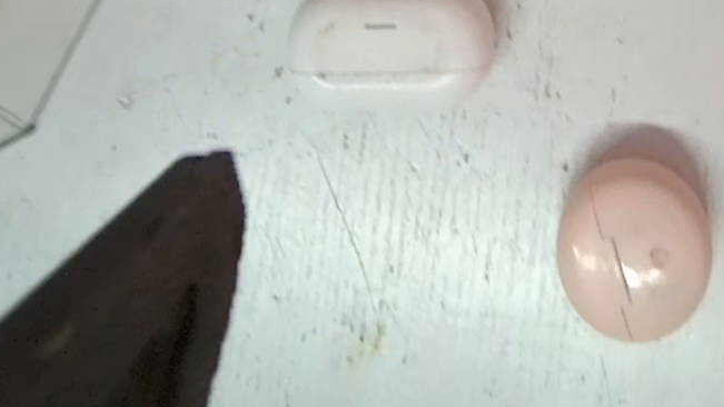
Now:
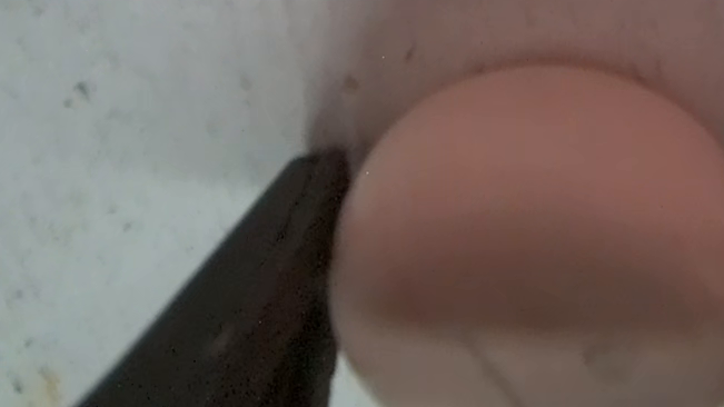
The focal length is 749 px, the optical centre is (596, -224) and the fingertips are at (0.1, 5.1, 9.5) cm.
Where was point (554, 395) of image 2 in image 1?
[637, 303]
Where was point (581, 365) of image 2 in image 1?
[647, 287]
